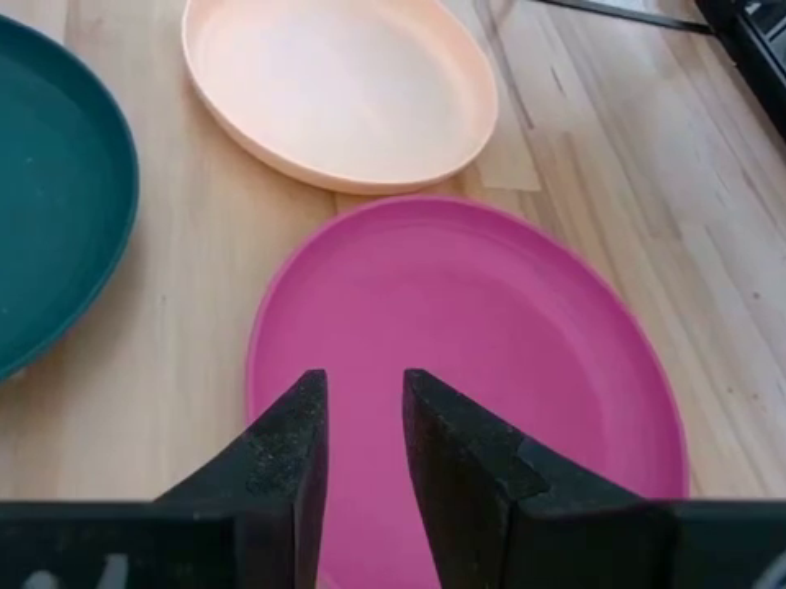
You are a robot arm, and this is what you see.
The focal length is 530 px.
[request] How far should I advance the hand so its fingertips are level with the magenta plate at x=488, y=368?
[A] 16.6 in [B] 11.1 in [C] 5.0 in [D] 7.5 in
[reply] [C]
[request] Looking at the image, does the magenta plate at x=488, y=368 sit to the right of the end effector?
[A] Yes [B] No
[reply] [A]
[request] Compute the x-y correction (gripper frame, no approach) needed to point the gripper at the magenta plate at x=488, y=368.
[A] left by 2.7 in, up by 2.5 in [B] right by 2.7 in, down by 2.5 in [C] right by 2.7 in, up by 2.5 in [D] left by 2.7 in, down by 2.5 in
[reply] [B]
